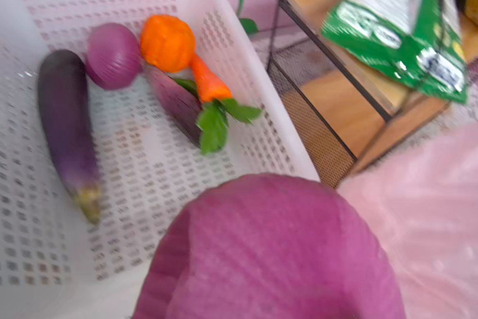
Which is nearer to bumping into the top border of the picture: the eggplant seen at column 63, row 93 or the orange pumpkin?
Answer:
the orange pumpkin
For someone facing the lens head-on, which arm, left or right, could reach the eggplant without crossing their body?
Answer:
right
Is the carrot's center x pixel coordinate greater than the eggplant's?
Answer:
yes
A curtain is lowered over the photo from its top edge. Which of the orange pumpkin or the carrot gets covered first?
Answer:
the orange pumpkin
Where would you grab the orange pumpkin, its left or right side, to pull it in toward the middle of the image?
Answer:
right
